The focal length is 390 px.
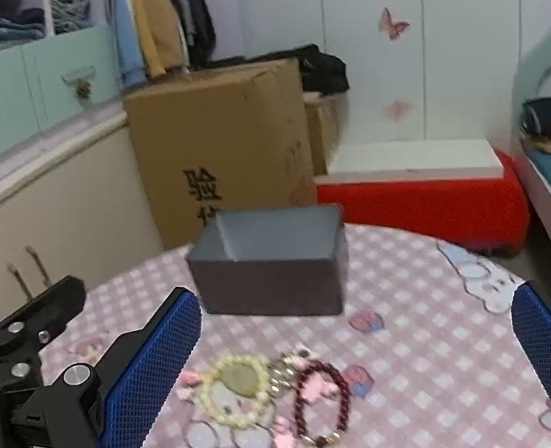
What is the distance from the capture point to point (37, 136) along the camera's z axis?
0.909 metres

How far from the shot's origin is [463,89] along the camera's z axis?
1.400 m

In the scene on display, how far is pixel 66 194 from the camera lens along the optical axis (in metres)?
0.907

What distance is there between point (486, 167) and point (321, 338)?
3.856ft

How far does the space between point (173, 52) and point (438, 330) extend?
4.026ft

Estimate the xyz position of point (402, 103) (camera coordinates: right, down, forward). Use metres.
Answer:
(0.518, -0.499, 1.516)

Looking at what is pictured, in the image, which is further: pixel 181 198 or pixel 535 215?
pixel 535 215

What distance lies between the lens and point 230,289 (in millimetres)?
372

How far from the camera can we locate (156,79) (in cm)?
124.5

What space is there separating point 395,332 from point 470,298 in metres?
0.083

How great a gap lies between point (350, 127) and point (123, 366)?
1659mm

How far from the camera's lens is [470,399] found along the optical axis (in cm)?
24.7

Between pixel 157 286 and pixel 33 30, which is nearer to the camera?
pixel 157 286

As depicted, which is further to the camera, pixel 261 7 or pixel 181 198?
pixel 261 7

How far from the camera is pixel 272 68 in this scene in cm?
101.6

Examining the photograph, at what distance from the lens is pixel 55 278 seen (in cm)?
87.0

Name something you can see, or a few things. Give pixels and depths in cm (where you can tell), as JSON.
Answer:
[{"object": "cream bead bracelet", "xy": [237, 389]}, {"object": "cardboard box", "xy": [226, 142], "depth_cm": 100.4}, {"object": "pink checked cloth", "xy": [423, 428], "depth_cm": 24.0}, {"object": "dark red bead bracelet", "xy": [322, 405]}, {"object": "open grey tin box", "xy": [270, 263], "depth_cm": 34.3}]

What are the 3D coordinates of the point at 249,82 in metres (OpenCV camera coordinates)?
(-0.069, -0.334, 0.895)
